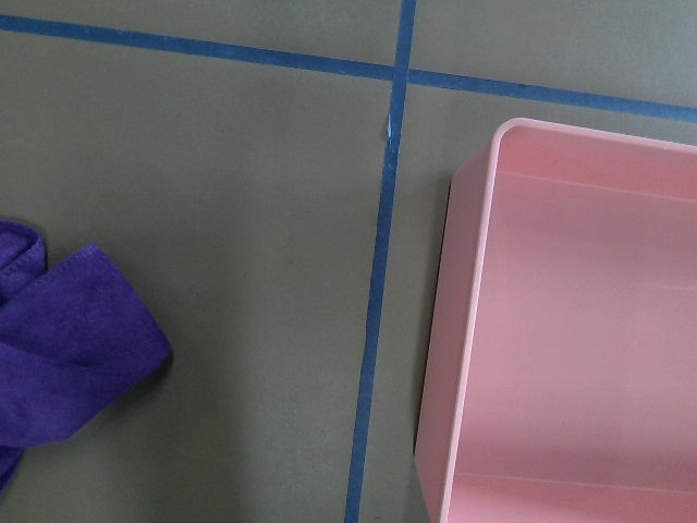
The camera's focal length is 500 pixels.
Estimate the camera's range to the spot at (245, 77). Tell me briefly.

Its depth is about 0.344 metres.

Camera-to-pink bin at (437, 327) range? Tell me briefly.

Somewhere near 0.342 metres.

Q: distance between the pink bin at (437, 327) and the spot at (428, 294)? Tell me briefly.

~0.029 metres

What distance is the spot at (499, 386) from the camera at? Tell me briefly.

Estimated at 0.368 metres.

depth of the spot at (428, 294)
Tell me briefly.

Roughly 0.363 metres.

